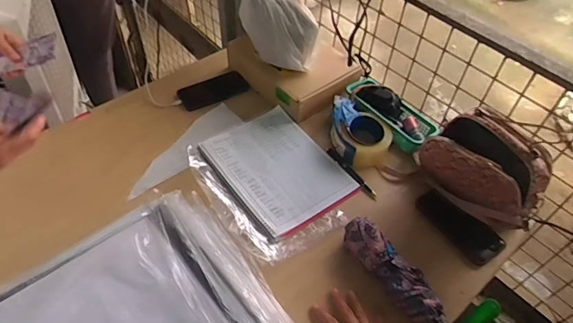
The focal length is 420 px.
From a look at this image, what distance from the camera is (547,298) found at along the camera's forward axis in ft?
3.400

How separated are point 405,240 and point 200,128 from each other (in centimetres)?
49.8

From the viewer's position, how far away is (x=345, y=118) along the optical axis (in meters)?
0.939

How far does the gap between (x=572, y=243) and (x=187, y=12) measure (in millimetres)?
1378

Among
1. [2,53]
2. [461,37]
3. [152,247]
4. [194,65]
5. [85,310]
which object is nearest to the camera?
[85,310]

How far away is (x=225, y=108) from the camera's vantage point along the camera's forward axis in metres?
1.025

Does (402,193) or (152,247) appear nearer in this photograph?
(152,247)

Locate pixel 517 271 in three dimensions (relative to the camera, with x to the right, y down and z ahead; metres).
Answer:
(0.584, 0.279, 1.068)

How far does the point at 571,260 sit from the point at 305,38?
2.509 ft

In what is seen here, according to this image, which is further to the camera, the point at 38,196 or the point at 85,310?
the point at 38,196

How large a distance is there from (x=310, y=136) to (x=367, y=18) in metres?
0.303

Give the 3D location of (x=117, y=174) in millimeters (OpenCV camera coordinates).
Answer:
(-347, 27, 865)

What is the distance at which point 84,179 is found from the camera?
0.848 m

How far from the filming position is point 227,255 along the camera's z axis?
2.350 feet

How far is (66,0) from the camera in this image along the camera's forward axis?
161.2cm

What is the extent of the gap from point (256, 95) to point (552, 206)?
0.699 m

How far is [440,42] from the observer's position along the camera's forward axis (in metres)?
0.864

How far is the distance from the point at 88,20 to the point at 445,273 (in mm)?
1651

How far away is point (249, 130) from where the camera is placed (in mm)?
962

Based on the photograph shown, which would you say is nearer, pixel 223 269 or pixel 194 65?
pixel 223 269

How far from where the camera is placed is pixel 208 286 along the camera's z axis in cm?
68.0

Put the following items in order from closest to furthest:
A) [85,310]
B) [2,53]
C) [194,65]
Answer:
[85,310]
[2,53]
[194,65]

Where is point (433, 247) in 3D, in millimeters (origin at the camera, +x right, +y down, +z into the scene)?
(285, 167, 817)
